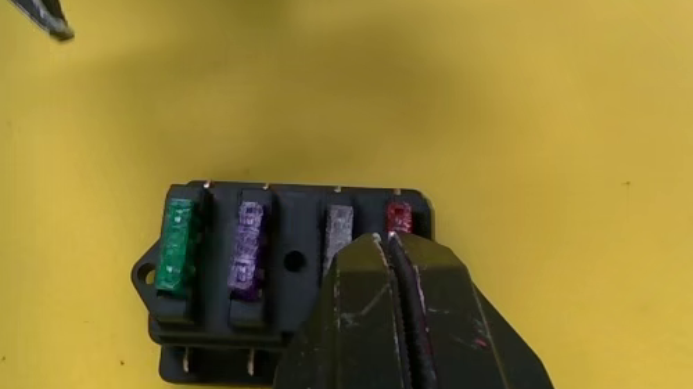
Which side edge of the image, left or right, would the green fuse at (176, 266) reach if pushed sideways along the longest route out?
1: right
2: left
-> 1
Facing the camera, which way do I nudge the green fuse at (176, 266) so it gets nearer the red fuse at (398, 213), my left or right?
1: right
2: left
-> 2
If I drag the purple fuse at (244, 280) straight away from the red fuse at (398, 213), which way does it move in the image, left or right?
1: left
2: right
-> 1
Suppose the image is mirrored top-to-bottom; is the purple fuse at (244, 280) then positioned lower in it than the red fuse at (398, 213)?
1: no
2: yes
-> 1
